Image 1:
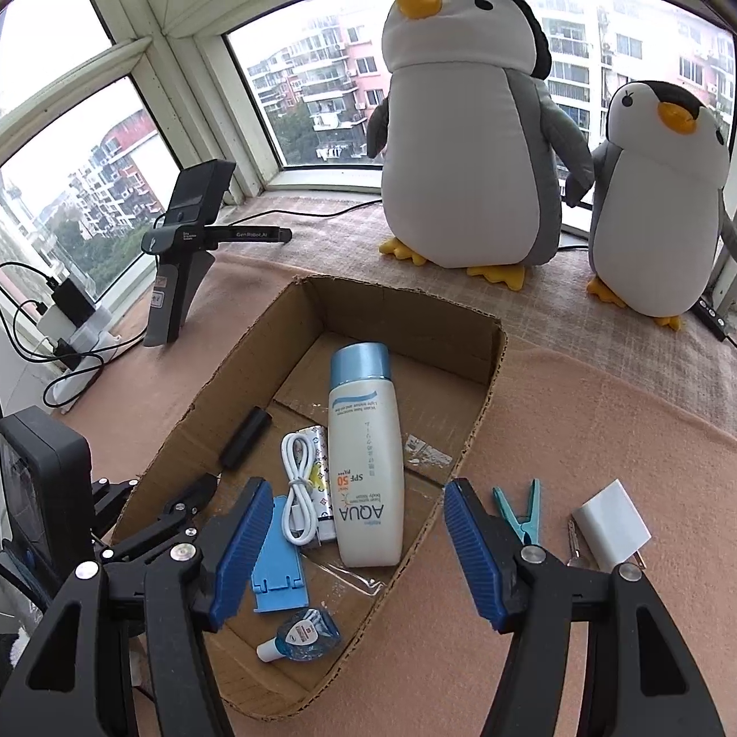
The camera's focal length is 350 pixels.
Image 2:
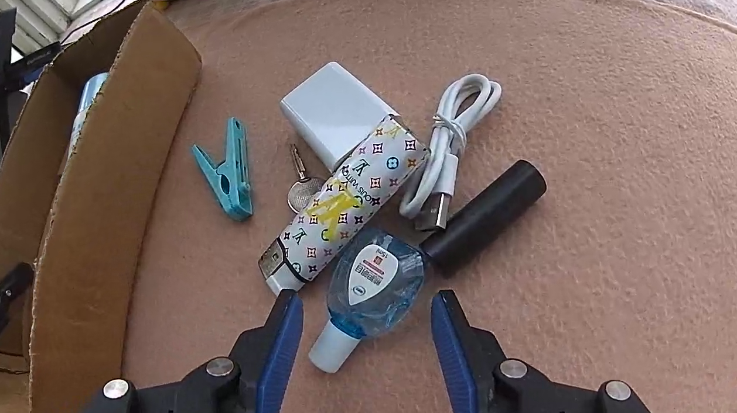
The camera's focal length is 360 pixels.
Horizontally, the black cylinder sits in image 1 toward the left.
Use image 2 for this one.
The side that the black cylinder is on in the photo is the right.
